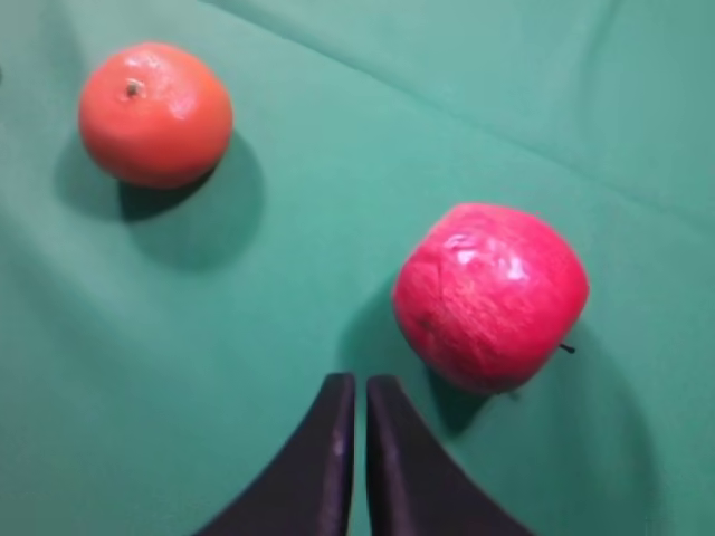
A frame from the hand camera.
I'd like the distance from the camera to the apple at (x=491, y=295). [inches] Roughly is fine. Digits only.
8
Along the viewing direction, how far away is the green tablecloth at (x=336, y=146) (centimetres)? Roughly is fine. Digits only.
32
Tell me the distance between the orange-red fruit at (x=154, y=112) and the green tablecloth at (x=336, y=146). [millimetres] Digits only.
99
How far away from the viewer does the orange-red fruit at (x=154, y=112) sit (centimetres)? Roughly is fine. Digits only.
27
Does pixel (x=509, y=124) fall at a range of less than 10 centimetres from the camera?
no
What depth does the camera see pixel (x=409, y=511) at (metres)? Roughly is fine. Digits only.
0.07
